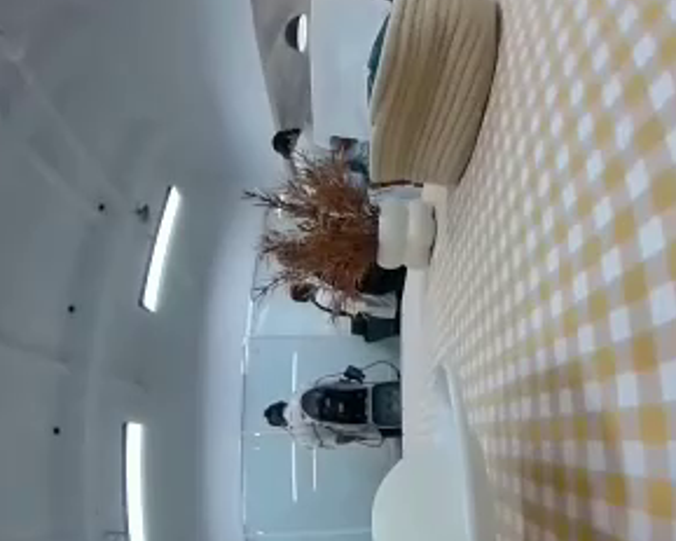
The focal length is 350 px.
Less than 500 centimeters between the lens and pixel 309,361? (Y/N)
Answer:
Y
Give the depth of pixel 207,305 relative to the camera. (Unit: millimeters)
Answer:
I'd say 4354 millimeters.
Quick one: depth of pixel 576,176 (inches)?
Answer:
5.0 inches or so.
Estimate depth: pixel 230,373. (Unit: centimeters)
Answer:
392.0 centimeters from the camera.
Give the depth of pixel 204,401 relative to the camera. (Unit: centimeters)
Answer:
Estimated at 379.9 centimeters.
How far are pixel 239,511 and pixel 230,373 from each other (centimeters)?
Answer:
I'd say 142.8 centimeters.
